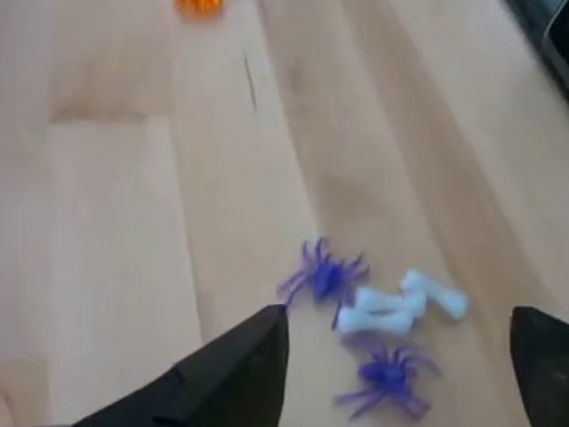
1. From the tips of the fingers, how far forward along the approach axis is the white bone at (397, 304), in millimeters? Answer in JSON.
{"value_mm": 59}
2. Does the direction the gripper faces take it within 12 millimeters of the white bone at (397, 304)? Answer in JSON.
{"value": false}
